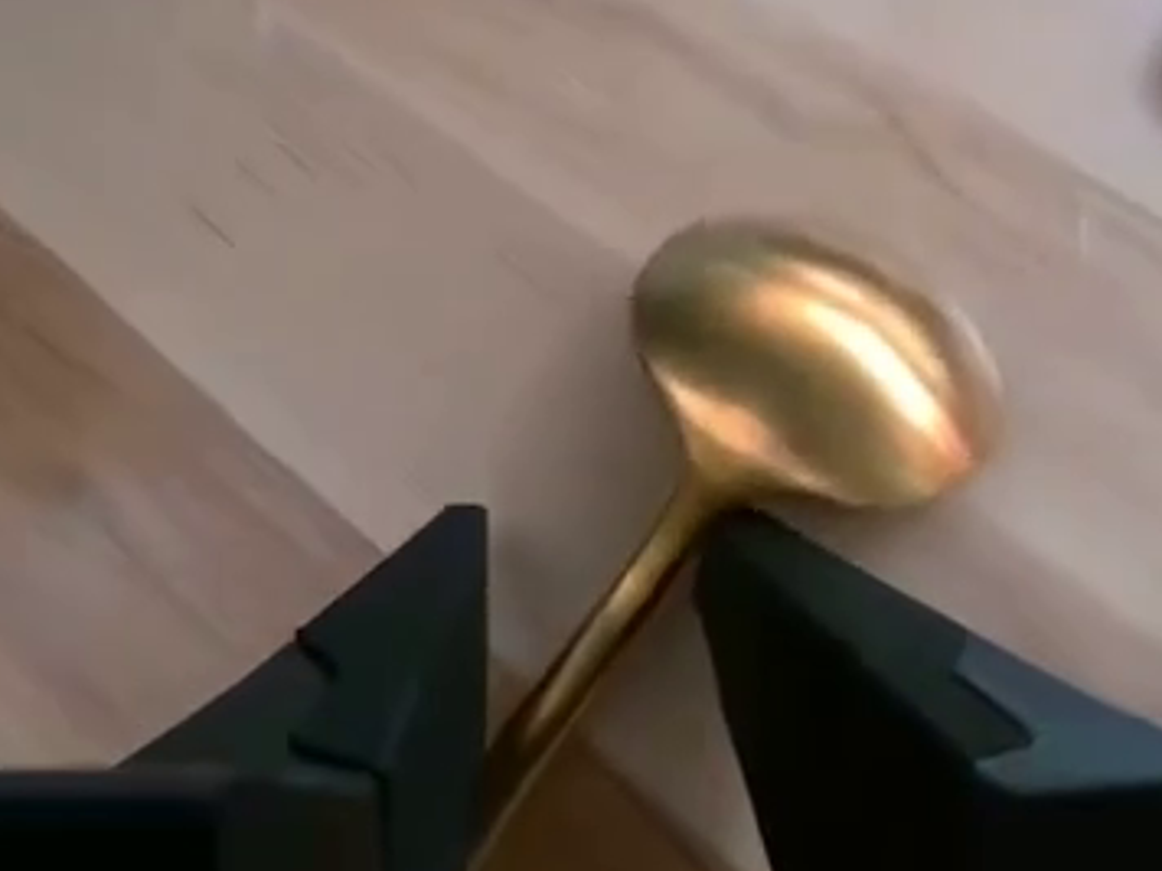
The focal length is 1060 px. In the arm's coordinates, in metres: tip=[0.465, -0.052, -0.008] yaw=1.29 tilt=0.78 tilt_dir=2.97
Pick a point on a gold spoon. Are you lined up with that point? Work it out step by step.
Gold spoon: pixel (788, 415)
Going straight down, the gripper lands at: (618, 546)
Offset right in the image ~ 0.018 m
Offset up in the image ~ 0.011 m
Image right, in the arm's axes = (cos(yaw), sin(yaw)) = (cos(1.29), sin(1.29)) = (0.277, 0.961)
Image up, in the arm's axes = (-sin(yaw), cos(yaw)) = (-0.961, 0.277)
Move = offset right * image right + offset up * image up = 0.018 * (0.277, 0.961) + 0.011 * (-0.961, 0.277) = (-0.006, 0.020) m
Target = tip + move = (0.465, -0.052) + (-0.006, 0.020) = (0.459, -0.032) m
Distance to move = sqrt((-0.006)**2 + 0.020**2) = 0.021 m
Lined up (within 0.02 m)? 0.021 >= 0.02, so no
